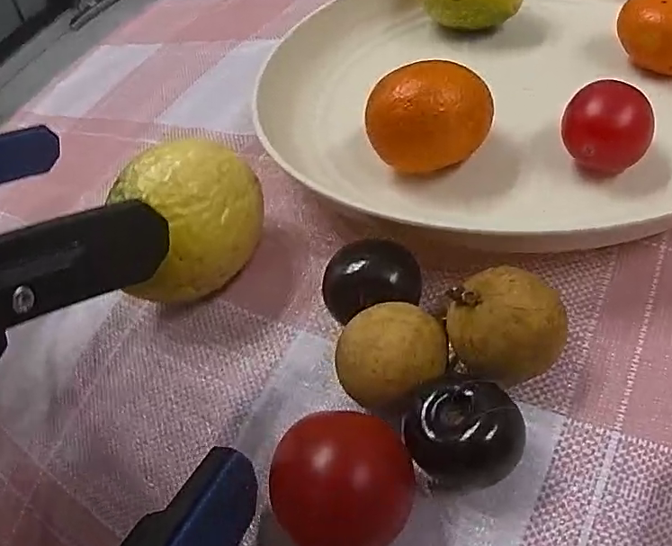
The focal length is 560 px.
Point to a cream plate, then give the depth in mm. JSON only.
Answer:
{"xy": [309, 117], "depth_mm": 210}

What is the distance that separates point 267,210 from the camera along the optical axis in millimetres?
192

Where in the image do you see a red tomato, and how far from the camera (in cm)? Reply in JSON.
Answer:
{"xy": [342, 486], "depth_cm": 9.7}

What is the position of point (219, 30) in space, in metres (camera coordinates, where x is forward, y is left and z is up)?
(0.320, 0.081, 0.150)

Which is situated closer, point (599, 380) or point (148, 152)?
point (599, 380)

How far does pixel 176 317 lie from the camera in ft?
0.569

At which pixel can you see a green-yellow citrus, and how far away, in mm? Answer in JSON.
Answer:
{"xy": [201, 218], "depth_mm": 146}

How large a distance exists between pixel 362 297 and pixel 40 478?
0.121 m

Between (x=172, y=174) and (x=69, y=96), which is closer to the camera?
(x=172, y=174)

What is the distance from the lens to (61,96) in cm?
33.4

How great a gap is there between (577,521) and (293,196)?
0.138 metres

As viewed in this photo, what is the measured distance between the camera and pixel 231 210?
152 mm

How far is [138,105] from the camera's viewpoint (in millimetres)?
281

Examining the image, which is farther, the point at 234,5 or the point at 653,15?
the point at 234,5

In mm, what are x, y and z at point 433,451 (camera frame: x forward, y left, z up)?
(102, -18, -34)

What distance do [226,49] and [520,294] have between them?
0.248 metres

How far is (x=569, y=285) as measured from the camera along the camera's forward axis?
0.458ft

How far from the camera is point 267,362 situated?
15.3cm

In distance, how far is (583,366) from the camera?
0.408ft

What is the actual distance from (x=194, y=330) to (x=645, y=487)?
0.133 m
